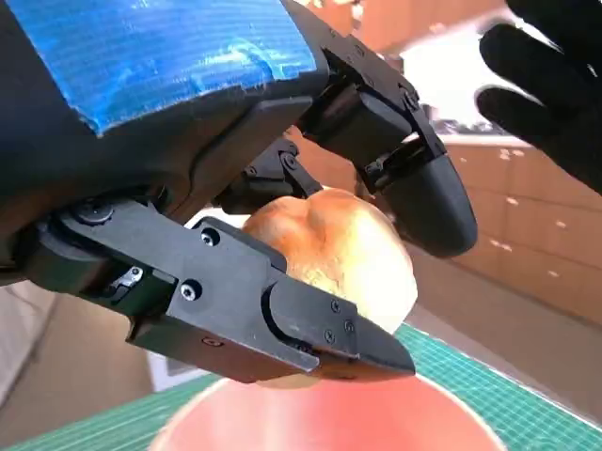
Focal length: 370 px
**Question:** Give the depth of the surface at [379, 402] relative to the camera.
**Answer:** 11.0 inches

